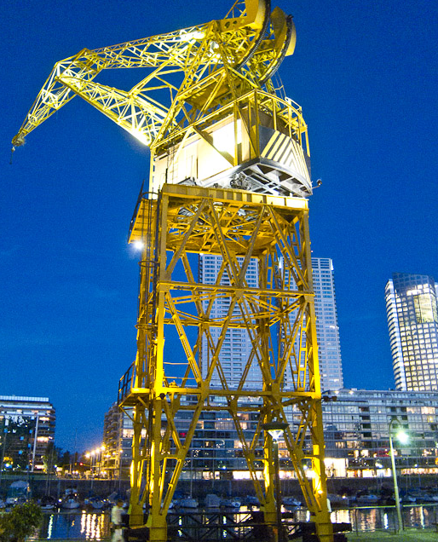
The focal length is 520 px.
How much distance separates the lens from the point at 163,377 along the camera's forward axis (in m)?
20.2

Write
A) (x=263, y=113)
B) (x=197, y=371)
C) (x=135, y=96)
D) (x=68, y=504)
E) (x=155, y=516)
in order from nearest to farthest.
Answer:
(x=155, y=516) < (x=197, y=371) < (x=263, y=113) < (x=135, y=96) < (x=68, y=504)

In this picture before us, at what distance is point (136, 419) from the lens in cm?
2670

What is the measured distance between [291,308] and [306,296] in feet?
4.29

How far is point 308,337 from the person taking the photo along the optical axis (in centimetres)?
2303

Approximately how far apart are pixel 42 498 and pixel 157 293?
69.4 meters

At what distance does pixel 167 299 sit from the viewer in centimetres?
2161

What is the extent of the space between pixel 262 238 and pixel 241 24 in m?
10.9

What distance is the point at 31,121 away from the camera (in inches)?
1595

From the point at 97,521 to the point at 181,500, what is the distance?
65.0 feet

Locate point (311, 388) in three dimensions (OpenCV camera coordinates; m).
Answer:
(3.92, 4.97, 21.97)

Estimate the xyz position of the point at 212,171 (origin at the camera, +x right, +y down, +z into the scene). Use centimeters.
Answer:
(-32, -491, 2557)

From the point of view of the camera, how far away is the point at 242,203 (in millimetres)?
23815

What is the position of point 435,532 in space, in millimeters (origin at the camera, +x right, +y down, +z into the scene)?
(9987, 12075, 23977)

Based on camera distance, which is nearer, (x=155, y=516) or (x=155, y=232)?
(x=155, y=516)

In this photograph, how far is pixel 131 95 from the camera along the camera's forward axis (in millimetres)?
34162

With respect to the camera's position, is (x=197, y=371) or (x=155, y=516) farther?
(x=197, y=371)

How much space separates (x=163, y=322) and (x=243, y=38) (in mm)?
15504

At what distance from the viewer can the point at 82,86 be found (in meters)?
35.5

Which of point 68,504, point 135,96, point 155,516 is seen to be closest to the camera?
point 155,516

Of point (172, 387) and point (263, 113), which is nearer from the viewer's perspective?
point (172, 387)

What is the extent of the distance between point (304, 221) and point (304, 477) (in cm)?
1132

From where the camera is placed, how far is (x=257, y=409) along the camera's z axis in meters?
24.0
